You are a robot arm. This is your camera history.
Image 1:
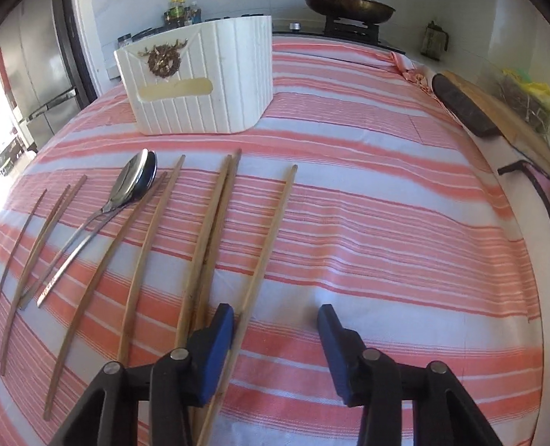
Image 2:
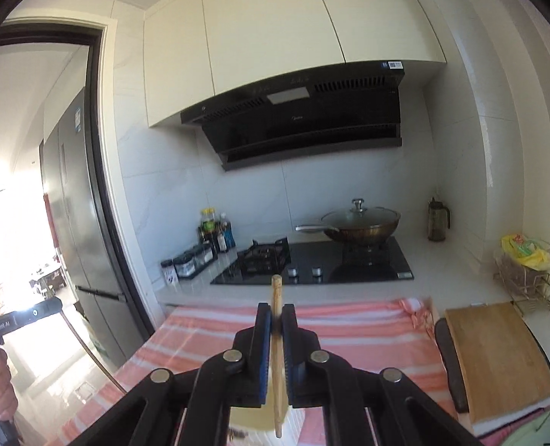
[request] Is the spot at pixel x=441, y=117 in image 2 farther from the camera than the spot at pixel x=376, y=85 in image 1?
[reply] yep
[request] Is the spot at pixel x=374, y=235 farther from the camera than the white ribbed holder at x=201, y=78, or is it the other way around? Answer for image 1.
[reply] white ribbed holder at x=201, y=78
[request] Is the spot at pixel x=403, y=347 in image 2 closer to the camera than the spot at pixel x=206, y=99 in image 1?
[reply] nope
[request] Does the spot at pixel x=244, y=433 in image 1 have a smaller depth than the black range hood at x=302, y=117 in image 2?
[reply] yep
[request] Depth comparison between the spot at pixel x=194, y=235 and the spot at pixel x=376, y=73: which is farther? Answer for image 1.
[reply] spot at pixel x=376, y=73
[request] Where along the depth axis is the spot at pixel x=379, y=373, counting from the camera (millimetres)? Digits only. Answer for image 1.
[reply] 59
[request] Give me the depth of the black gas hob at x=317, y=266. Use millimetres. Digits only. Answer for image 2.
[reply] 878
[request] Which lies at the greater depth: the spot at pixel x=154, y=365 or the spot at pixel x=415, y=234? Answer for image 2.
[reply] spot at pixel x=415, y=234
